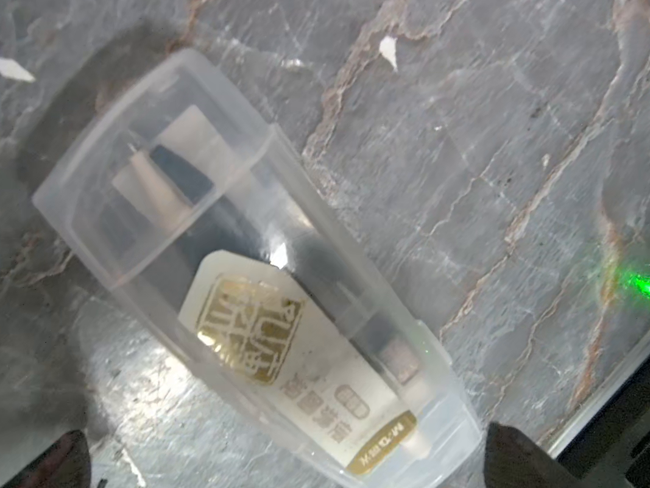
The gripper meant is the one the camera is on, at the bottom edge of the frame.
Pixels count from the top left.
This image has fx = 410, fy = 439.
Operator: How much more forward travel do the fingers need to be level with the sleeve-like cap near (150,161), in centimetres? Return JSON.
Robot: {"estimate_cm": 2.4}
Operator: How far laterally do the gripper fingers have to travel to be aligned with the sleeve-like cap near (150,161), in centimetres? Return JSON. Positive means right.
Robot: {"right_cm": -3.1}
